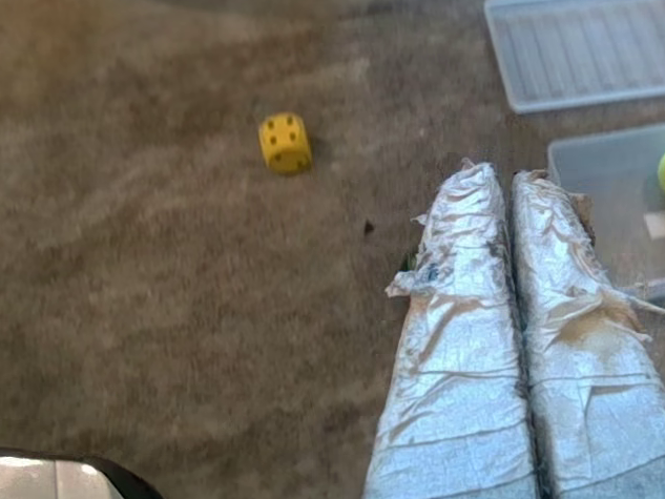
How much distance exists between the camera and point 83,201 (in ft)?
2.743

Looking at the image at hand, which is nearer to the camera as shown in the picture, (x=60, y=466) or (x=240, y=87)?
(x=60, y=466)

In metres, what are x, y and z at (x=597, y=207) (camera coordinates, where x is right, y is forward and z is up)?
(0.295, 0.722, 0.046)

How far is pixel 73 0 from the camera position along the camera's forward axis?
975 mm

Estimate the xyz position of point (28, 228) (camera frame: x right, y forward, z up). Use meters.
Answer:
(-0.335, 0.830, 0.024)

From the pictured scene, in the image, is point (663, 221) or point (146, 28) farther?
point (146, 28)

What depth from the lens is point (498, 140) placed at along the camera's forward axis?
795 mm

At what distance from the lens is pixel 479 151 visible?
0.780m

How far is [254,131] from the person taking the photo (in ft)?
2.776

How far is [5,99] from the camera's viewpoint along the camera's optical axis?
36.04 inches

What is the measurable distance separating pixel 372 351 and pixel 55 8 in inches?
25.51

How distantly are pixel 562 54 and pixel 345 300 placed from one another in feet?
1.398

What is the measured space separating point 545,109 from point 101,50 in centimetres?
57.5

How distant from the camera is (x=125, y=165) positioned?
2.785 ft

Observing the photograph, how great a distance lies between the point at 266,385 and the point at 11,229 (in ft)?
1.158

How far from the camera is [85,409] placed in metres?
0.730

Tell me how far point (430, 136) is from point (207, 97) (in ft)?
0.928

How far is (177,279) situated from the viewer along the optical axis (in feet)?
2.547

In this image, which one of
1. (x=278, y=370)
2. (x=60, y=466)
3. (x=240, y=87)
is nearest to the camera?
(x=60, y=466)

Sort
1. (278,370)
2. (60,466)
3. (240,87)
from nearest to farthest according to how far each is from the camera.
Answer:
(60,466) < (278,370) < (240,87)

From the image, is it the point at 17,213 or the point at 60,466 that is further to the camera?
the point at 17,213

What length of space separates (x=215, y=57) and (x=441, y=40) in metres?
0.292

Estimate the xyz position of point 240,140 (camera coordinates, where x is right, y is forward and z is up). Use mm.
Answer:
(-107, 843, 131)
